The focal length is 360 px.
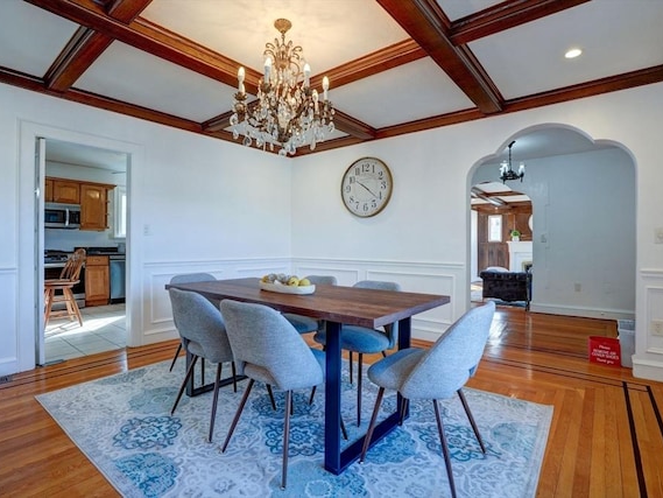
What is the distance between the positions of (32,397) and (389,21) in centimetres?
348

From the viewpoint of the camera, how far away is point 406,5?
73.9 inches

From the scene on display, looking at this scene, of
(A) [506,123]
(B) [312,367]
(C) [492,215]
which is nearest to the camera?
(B) [312,367]

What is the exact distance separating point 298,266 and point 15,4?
3.85m

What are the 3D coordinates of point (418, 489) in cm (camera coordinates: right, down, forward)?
(39, 108, 160)

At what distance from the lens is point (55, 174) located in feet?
20.2

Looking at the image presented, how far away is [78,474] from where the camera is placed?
1732mm

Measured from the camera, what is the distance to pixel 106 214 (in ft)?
21.8

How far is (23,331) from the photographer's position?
3086mm

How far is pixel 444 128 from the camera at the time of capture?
386 cm

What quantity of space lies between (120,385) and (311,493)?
1.93 meters

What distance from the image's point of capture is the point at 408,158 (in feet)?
13.6

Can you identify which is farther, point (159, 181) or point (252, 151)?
point (252, 151)

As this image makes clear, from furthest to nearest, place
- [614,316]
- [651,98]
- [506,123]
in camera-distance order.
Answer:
[614,316]
[506,123]
[651,98]

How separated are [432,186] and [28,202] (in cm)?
381

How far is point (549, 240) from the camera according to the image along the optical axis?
5787 millimetres

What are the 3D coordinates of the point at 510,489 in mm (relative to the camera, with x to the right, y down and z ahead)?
(804, 1073, 1583)

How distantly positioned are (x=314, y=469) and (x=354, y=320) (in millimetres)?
792

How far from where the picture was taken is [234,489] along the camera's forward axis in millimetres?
1611

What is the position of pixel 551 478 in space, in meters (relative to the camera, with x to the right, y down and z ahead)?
(1.03, 1.08, 1.65)

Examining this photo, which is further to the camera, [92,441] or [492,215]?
[492,215]

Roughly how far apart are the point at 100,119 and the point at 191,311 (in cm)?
255

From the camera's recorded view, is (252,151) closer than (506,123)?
No
